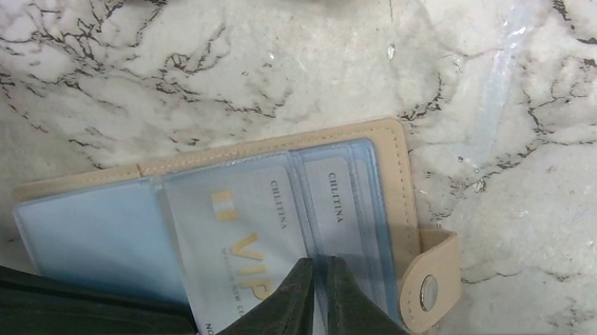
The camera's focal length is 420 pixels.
Trimming one side off the image so that the card holder at pixel x=407, y=186 stays in, which side goes, the right or left?

left

Would a gripper nudging the card holder at pixel x=407, y=186 straight to the image's vertical midline push it left or right?

left

